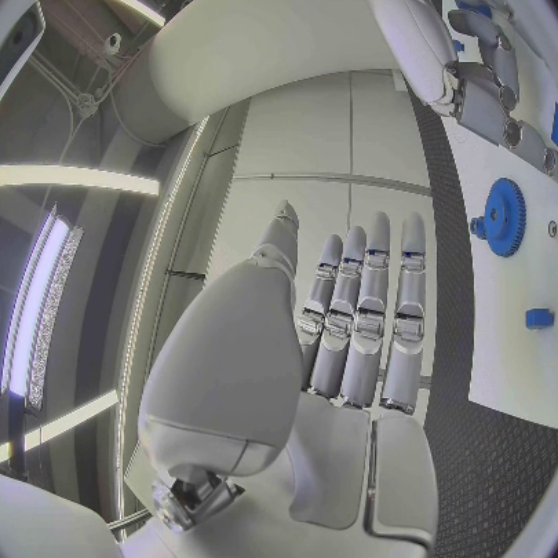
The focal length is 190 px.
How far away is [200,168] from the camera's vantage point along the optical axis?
2.033 meters

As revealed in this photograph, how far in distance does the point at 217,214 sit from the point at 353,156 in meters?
1.340

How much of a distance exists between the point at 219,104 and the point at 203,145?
0.878 m

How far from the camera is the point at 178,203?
184.5cm

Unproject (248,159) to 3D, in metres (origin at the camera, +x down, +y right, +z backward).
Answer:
(-0.717, -0.222, -1.275)

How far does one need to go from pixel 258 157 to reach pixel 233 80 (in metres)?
0.536

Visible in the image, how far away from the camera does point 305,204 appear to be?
106.4cm

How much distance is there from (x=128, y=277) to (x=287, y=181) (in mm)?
1669

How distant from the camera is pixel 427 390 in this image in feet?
2.078

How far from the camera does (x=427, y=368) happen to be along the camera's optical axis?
646mm

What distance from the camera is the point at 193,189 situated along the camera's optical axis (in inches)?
79.09

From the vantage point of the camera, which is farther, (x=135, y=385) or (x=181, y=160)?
(x=181, y=160)

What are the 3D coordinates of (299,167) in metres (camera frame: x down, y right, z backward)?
(-0.570, 0.134, -1.111)

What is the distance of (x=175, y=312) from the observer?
177.6 cm

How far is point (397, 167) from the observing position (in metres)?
0.885

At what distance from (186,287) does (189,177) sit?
1.057 meters

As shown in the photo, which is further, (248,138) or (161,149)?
(161,149)

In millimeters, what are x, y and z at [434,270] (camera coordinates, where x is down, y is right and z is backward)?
(-32, 724, -696)

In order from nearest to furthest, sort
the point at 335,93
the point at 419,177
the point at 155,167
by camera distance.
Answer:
1. the point at 419,177
2. the point at 335,93
3. the point at 155,167

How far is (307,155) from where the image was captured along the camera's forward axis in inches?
43.27

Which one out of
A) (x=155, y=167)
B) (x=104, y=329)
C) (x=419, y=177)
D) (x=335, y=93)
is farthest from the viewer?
(x=155, y=167)

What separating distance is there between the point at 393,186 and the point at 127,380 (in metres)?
2.348

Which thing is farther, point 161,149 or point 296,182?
point 161,149
